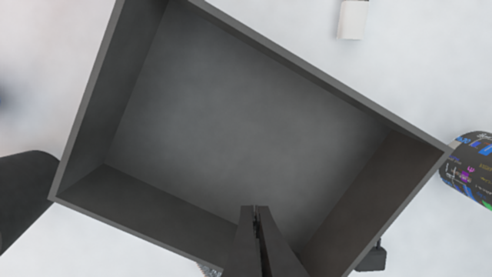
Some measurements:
the bin at (234, 142) lateral offset from jaws (centimeters; positive means right):
-1.5
the plug at (373, 259) relative offset (hand frame) (centimeters; count right and down and forward as positive):
(+14.6, +13.2, +10.2)
end effector approach distance the cup at (24, 192) (centimeters):
6.3
hand move to the spot at pixel (458, 96) (centimeters; use signs: + is right and down and forward):
(+20.9, -5.6, +11.2)
